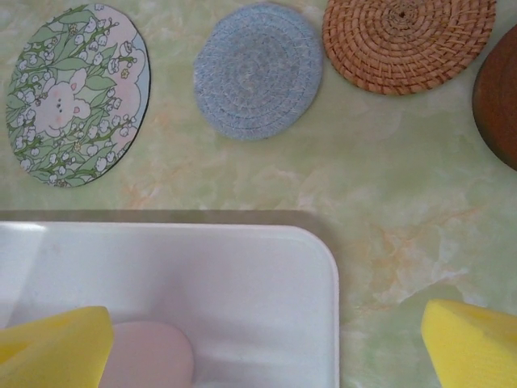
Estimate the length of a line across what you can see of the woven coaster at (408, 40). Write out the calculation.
Actual size ≈ 10.0 cm
Edge pixels: (324, 47), (483, 47)
Apparent size = 483 - 324 = 159 px
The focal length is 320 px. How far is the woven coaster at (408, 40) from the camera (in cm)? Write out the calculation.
Depth = focal length · actual size / apparent size = 320 · 10.0 / 159 = 20.1 cm
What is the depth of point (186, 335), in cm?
24.0
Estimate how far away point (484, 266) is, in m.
0.188
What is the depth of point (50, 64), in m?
0.314
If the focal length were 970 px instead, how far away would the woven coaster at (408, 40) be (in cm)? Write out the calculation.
Depth = focal length · actual size / apparent size = 970 · 10.0 / 159 = 61.0 cm
